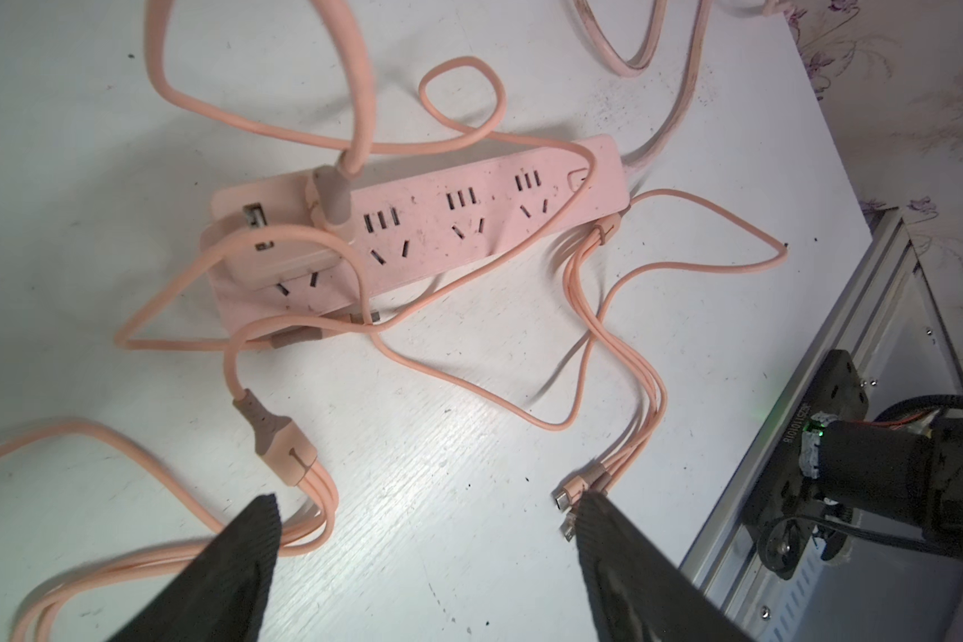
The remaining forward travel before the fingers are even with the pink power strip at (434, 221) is 11.4 centimeters.
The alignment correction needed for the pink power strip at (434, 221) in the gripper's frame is 0.2 centimeters to the right and 3.8 centimeters up.
